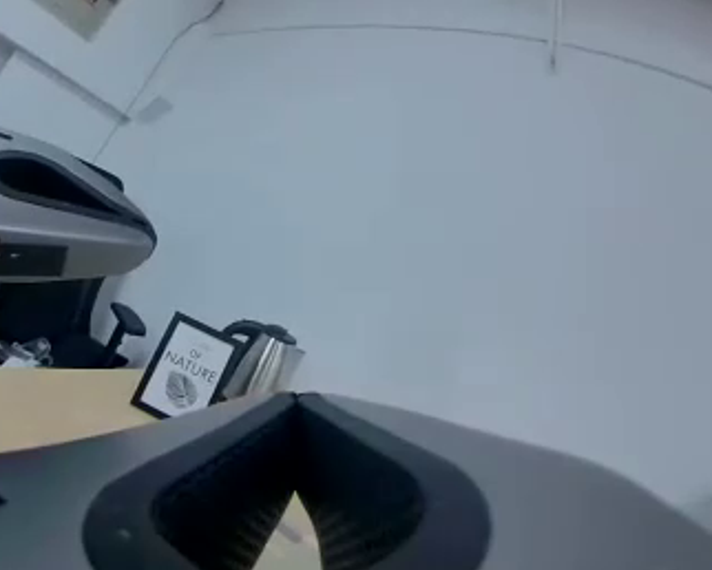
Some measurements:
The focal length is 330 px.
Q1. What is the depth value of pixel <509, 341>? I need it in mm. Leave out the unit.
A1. 835

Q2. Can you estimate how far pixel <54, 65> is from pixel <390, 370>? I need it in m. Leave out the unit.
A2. 1.764

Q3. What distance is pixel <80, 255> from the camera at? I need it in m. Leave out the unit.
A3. 0.123

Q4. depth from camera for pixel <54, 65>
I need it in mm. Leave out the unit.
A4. 856

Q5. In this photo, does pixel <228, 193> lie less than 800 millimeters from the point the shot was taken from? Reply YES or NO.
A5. NO

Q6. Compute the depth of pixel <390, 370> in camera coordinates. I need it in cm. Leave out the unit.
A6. 91.0

